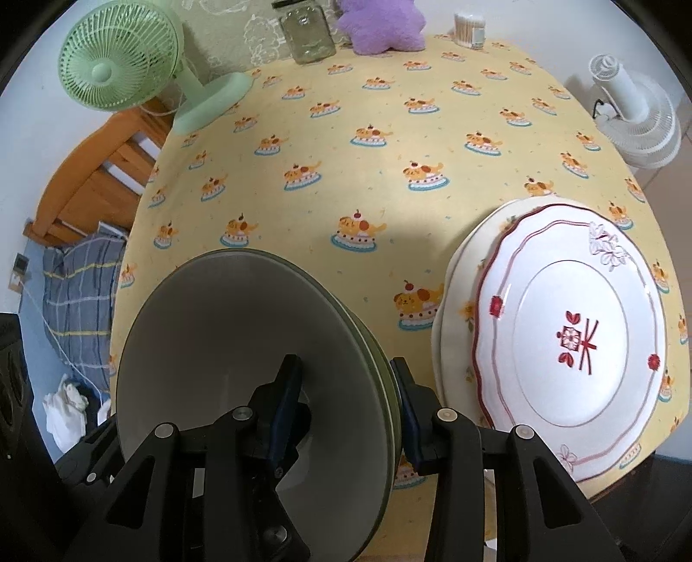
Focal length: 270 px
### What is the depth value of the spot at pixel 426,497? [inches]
roughly 5.5 in

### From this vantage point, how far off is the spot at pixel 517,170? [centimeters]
roughly 19.4 cm

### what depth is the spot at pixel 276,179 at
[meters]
roughly 0.245 m

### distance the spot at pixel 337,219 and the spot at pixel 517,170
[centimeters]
roughly 18.0 cm

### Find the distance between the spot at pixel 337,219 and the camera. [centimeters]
roughly 21.6 cm

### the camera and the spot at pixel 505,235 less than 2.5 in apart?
no

